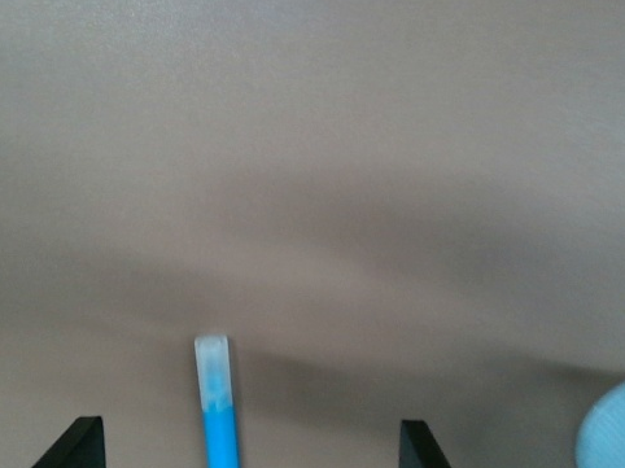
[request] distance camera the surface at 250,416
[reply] 24.7 centimeters
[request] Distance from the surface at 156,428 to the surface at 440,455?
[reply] 17.3 centimeters
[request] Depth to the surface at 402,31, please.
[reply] 20.5 centimeters
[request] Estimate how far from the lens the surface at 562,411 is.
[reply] 24.4 centimeters
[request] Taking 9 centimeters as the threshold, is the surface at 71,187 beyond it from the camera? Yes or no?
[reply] Yes
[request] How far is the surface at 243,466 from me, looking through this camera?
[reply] 25.4 centimeters
